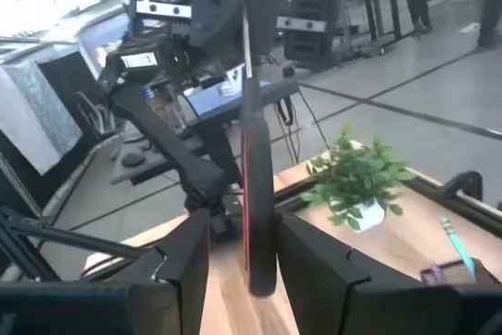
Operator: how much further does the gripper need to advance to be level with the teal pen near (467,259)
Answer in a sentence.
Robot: In the pointing direction, the distance still to close between the jaws and the teal pen near (467,259) is 16.1 centimeters.
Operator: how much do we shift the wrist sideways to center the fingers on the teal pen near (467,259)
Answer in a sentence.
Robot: The arm's lateral step to align the jaws with the teal pen near (467,259) is 24.9 centimeters right.
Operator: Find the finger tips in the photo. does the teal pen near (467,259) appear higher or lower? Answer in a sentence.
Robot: The teal pen near (467,259) is lower in the photo.
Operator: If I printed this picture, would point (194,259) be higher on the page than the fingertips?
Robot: No.
